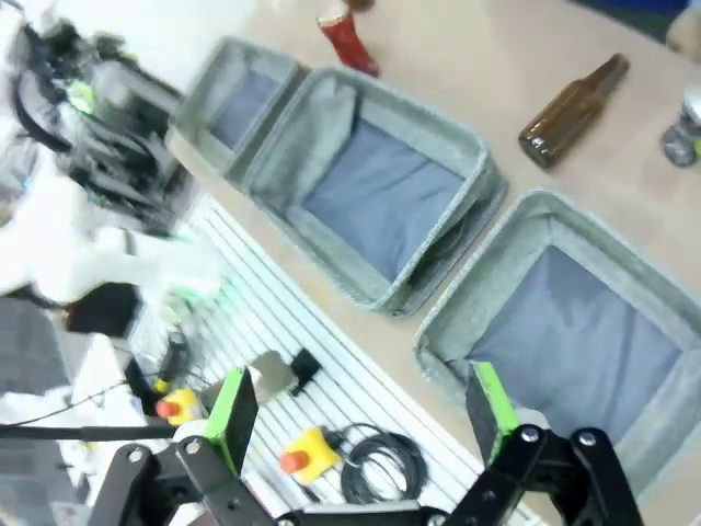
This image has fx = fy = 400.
Prompt: Along the viewing direction, how far away is the spot at pixel (569,304) in centimetres? Answer in JSON.
Response: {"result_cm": 38.4}

Prompt: Along the viewing direction, how far away is the spot at pixel (319,155) in centimetres? Answer in JSON.
Response: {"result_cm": 56.8}

Prompt: Could you check if the spot at pixel (420,265) is closer to the camera than 80 cm? Answer in JSON.
Response: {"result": true}

